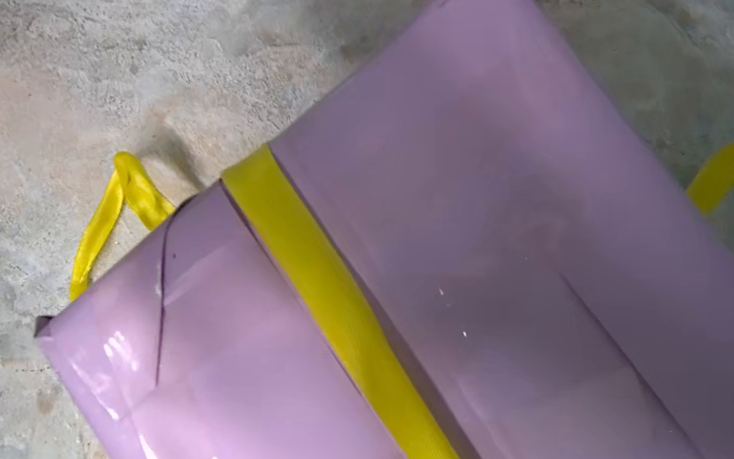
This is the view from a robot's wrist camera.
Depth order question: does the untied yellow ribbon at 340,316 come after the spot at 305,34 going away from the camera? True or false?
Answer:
false
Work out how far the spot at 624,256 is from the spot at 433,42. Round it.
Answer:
approx. 7 cm
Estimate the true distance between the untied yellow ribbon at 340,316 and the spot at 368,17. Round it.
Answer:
approx. 18 cm
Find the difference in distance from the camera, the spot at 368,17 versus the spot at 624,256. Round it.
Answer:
approx. 13 cm
